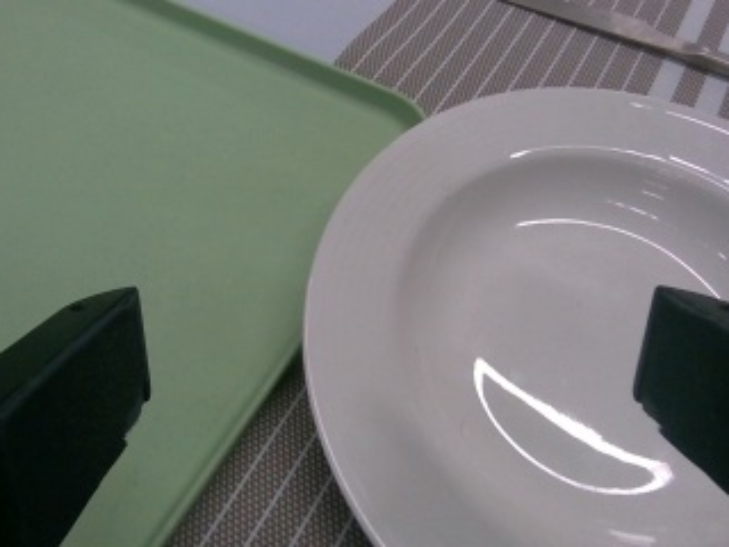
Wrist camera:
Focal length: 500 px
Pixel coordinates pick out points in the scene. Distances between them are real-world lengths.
What is the Euclidean distance between the spot at pixel (12, 183) and the spot at pixel (274, 475)? Answer: approx. 0.187 m
Which is further off, the spot at pixel (433, 238) or the spot at pixel (174, 76)? Answer: the spot at pixel (174, 76)
As seen in the photo, which lies farther from the camera: the spot at pixel (12, 183) or the spot at pixel (274, 475)? Answer: the spot at pixel (12, 183)
What is the depth value of the spot at pixel (657, 64)? Answer: approx. 0.272 m
i need the depth for the spot at pixel (670, 178) Answer: approx. 0.204 m
Where along the depth axis is the spot at pixel (176, 272), counting from the camera? Answer: approx. 0.208 m
Calculate the distance from the spot at pixel (174, 76) to the spot at pixel (657, 64). Answer: approx. 0.261 m
